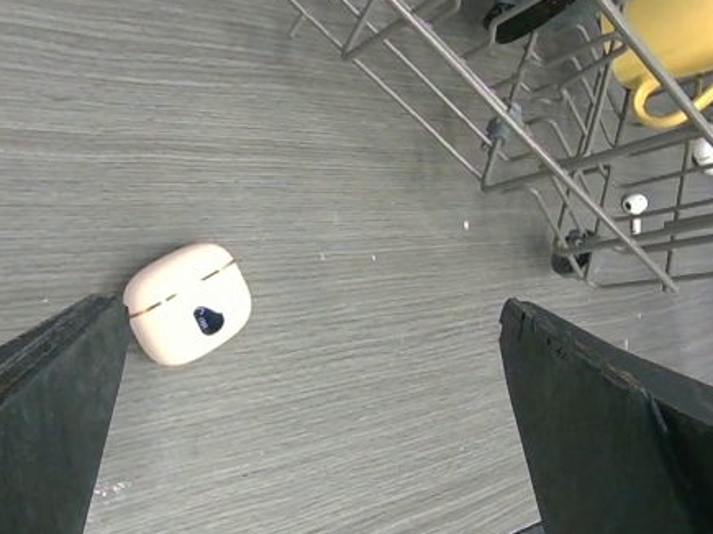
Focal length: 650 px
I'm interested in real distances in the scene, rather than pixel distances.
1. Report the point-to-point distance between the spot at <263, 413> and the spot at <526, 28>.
approximately 248 mm
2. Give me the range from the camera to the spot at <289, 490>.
approximately 311 mm
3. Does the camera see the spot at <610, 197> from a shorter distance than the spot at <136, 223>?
nope
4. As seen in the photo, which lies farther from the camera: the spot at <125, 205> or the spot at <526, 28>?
the spot at <526, 28>
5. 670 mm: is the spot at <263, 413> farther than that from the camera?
nope
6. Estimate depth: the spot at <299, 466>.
approximately 316 mm
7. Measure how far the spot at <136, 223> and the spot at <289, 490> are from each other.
approximately 145 mm
